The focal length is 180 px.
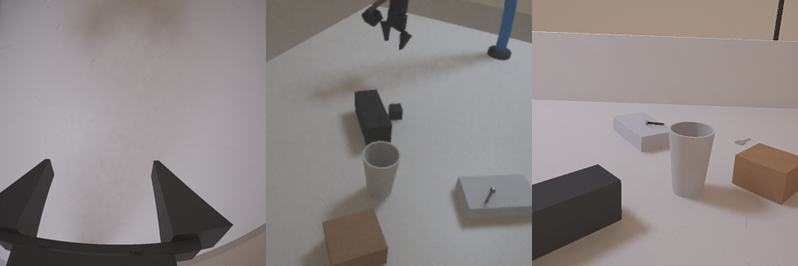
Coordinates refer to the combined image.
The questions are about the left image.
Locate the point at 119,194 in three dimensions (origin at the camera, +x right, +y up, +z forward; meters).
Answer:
(-0.022, -0.103, 0.289)

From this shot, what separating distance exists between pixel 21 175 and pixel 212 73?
325 mm

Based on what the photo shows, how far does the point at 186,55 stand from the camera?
0.192 m

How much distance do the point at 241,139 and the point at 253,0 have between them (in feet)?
0.709

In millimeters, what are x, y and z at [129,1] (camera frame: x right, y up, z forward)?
(0, 141, 156)

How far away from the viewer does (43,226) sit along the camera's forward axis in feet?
1.076

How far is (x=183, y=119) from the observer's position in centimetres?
23.3

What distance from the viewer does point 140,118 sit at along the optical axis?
0.225m

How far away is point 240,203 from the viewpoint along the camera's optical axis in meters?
0.360

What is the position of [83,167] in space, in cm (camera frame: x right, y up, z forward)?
(-7.3, -5.1, 25.4)

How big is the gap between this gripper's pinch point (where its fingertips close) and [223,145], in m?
0.228

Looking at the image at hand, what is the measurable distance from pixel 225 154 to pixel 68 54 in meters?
0.275

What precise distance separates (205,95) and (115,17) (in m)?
0.146

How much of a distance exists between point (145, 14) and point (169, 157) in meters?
0.194

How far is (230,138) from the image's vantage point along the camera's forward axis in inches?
10.17

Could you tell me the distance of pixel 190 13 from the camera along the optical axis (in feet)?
0.549

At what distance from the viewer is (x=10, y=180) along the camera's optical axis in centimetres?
25.6

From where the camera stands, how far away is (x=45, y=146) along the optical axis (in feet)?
0.755

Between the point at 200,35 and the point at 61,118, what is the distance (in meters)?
0.199
